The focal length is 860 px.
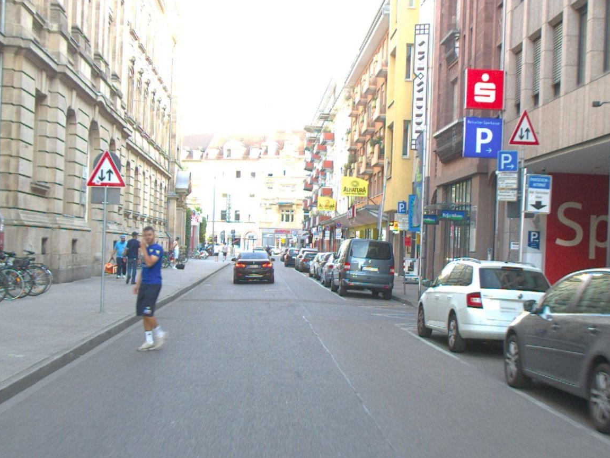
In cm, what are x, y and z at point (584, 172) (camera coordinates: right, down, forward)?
(890, -170, 2740)

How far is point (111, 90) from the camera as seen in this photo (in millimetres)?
38042

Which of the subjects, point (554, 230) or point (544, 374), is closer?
point (544, 374)

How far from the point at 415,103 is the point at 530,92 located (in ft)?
48.7

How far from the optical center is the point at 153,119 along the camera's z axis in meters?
59.7

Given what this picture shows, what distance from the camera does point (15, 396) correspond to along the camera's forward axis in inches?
337

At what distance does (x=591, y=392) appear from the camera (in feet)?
27.0

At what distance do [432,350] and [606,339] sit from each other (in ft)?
18.8

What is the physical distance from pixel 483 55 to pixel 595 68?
9563mm

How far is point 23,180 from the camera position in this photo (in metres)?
24.6

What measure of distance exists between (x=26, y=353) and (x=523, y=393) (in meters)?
6.09

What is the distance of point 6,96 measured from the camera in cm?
2401

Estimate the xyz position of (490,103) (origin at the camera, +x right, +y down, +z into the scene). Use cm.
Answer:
(593, -381, 2749)

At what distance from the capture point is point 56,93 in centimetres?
2753

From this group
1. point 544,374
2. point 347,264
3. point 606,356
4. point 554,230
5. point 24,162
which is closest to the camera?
point 606,356

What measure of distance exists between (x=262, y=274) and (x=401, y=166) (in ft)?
36.2

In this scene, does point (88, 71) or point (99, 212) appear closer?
point (88, 71)

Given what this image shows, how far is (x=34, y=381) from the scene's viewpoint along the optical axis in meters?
9.48

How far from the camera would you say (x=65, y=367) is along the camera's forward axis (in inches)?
418

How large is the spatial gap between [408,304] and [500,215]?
14.3 feet

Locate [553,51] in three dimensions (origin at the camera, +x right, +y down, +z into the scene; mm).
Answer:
(6918, -4693, 24009)

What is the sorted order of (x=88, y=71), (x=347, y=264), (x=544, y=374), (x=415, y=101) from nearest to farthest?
(x=544, y=374)
(x=347, y=264)
(x=88, y=71)
(x=415, y=101)

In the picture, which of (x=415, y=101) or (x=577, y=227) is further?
(x=415, y=101)
